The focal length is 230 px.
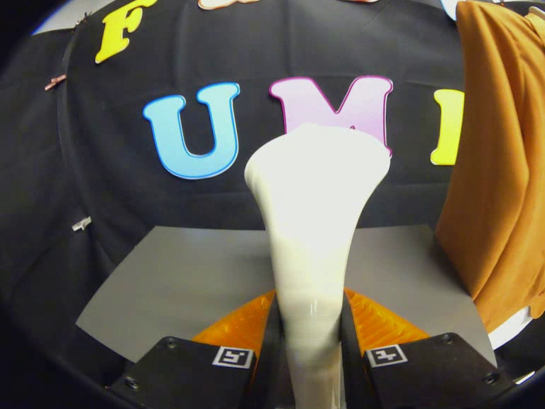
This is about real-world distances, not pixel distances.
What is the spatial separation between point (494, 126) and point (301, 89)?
546 millimetres

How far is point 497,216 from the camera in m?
0.146

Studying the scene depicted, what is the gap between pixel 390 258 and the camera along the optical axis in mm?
286

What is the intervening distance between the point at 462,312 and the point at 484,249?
0.297ft

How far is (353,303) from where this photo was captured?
0.115m

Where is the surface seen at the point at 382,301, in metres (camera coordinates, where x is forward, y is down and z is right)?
(0.228, 0.133, 0.122)

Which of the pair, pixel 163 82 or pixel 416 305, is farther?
pixel 163 82

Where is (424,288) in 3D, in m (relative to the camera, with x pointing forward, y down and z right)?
(0.224, 0.124, 0.181)

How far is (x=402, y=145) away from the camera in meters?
0.618

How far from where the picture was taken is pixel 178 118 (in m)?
0.645

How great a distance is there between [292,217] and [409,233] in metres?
0.287

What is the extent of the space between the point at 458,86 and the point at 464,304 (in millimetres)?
770

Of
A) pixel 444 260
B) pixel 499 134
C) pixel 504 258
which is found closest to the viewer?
pixel 499 134

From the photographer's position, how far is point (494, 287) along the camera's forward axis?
0.165 m

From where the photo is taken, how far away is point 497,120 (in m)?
0.116

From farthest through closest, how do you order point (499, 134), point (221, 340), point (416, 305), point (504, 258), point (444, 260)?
1. point (444, 260)
2. point (416, 305)
3. point (504, 258)
4. point (499, 134)
5. point (221, 340)

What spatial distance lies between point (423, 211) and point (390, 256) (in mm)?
588

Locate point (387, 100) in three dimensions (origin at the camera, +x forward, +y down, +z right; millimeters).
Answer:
(554, -351, 324)

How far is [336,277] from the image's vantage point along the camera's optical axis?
0.115 meters

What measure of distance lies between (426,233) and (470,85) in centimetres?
26.5

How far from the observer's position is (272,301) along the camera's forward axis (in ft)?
0.428

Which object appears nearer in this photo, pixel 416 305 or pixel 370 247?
pixel 416 305
